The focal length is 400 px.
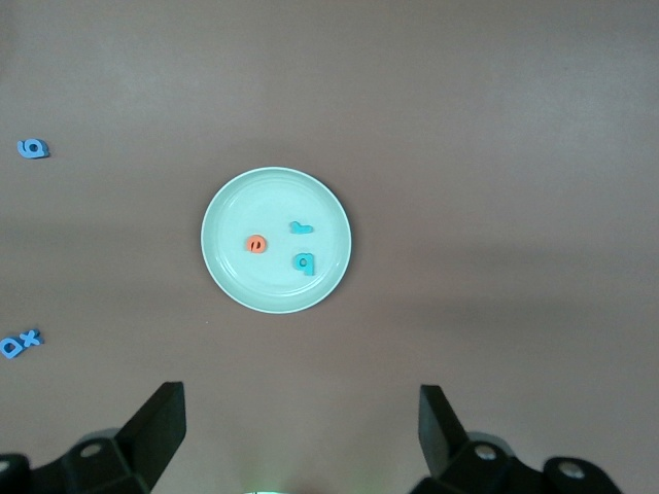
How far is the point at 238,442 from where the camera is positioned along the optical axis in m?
0.632

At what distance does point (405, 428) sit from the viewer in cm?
62.2

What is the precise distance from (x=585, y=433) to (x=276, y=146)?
0.640m

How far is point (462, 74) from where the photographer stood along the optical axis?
0.498m

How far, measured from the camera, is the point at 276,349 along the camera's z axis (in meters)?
0.592

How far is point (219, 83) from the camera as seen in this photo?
0.504m

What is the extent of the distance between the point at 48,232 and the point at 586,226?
746 mm

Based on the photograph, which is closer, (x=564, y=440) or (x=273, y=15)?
(x=273, y=15)

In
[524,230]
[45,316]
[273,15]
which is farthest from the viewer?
[45,316]

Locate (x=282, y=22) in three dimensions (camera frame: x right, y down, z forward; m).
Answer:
(-0.061, -0.279, 0.486)

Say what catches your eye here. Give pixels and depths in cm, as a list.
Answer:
- green plate [270, 291]: 56.2 cm

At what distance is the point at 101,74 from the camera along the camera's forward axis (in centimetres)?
50.3

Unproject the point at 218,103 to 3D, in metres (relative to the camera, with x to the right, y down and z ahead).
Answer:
(-0.146, -0.187, 0.510)

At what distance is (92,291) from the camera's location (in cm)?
57.5

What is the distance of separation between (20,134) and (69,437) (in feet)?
1.541

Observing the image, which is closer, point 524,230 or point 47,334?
point 524,230

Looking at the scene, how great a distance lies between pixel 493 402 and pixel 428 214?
313mm

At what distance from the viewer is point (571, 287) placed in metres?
0.563
